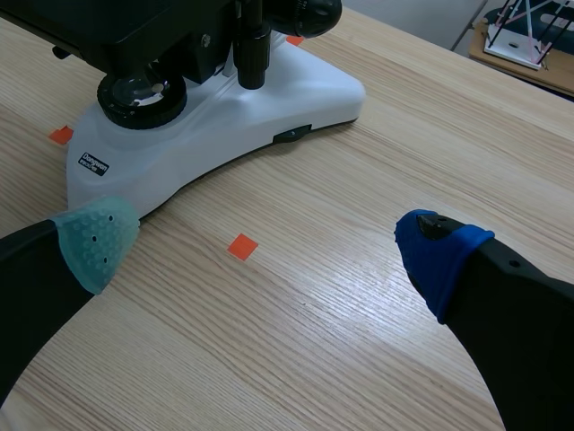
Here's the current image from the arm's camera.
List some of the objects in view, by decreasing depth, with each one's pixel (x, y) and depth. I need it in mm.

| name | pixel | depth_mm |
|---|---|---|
| orange tape square | [294, 40] | 450 |
| orange tape square | [63, 136] | 343 |
| orange tape square | [242, 247] | 304 |

